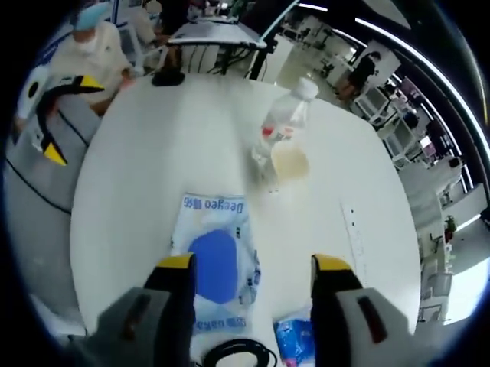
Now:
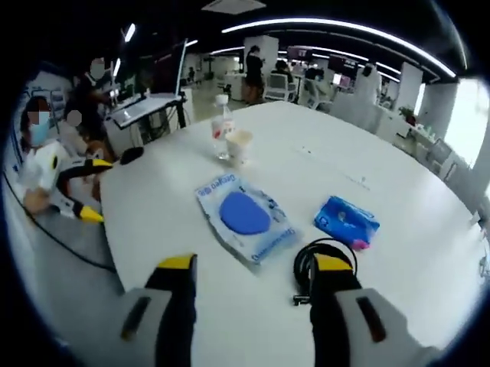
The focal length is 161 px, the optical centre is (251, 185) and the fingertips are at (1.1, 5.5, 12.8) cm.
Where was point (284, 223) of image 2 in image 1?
[243, 309]
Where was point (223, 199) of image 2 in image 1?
[206, 233]
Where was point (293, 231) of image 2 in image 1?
[245, 323]
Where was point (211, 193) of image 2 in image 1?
[198, 212]
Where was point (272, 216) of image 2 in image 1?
[240, 294]
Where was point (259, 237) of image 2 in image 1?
[206, 305]
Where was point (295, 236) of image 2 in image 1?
[240, 329]
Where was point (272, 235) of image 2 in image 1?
[221, 313]
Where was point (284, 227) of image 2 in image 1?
[239, 313]
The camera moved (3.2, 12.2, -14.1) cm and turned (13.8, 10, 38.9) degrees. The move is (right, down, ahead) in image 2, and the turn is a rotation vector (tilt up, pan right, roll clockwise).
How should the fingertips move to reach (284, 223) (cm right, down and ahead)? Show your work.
In image 1: (243, 309)
Lens distortion: too large to triangulate
Depth ≈ 27.9 cm
Right of the camera ≈ 5.9 cm
Down from the camera ≈ 6.9 cm
From the fingertips = (right, down, depth) - fingertips = (5.9, 6.9, 27.9) - (1.1, 5.5, 12.8) = (4.8, 1.4, 15.1) cm
Between the fingers? no
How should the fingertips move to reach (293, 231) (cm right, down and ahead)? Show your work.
In image 1: (245, 323)
Lens distortion: too large to triangulate
Depth ≈ 26.2 cm
Right of the camera ≈ 7.2 cm
Down from the camera ≈ 7.9 cm
From the fingertips = (right, down, depth) - fingertips = (7.2, 7.9, 26.2) - (1.1, 5.5, 12.8) = (6.1, 2.4, 13.4) cm
Between the fingers? no
